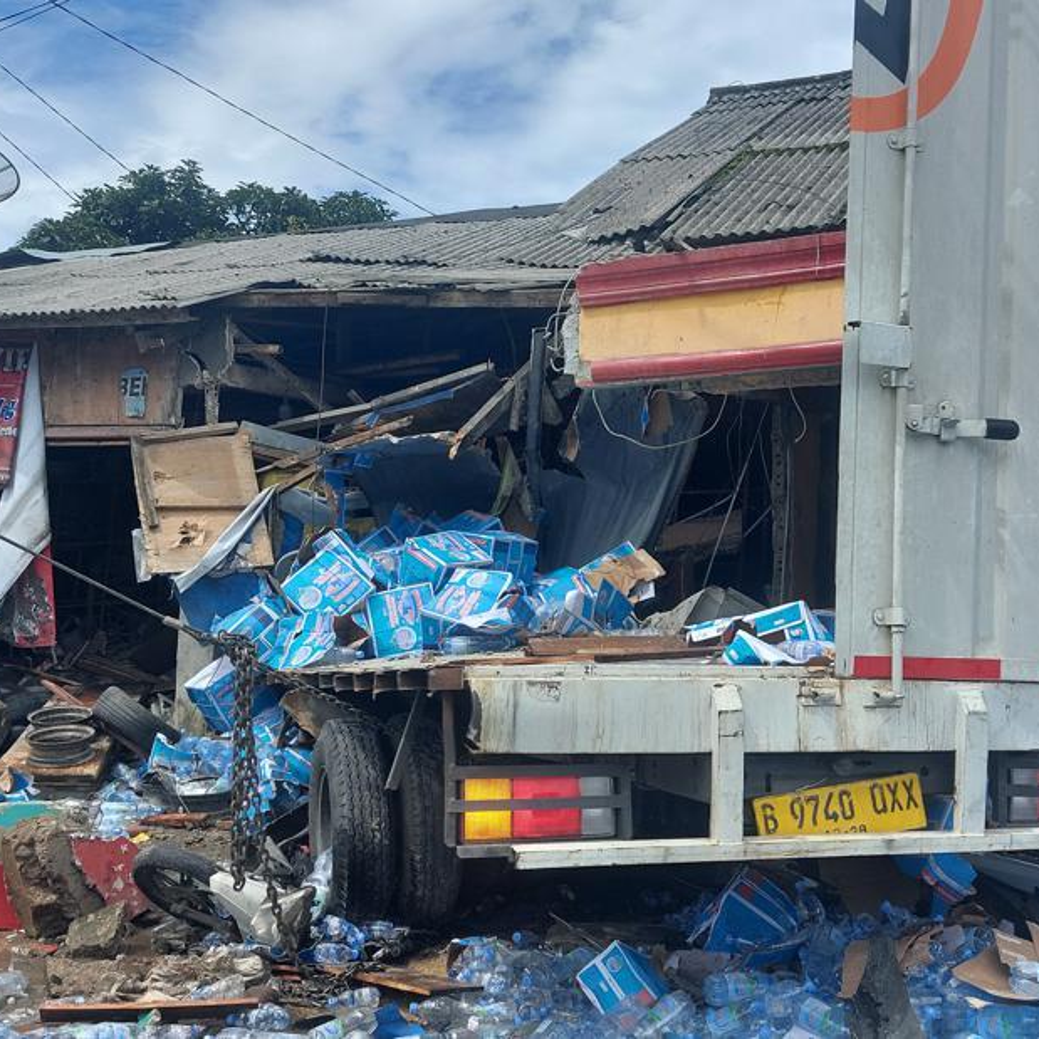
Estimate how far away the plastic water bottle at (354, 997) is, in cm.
467.0
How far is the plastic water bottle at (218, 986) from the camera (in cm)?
462.7
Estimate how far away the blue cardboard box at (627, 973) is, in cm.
447.7
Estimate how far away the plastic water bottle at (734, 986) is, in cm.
456.6
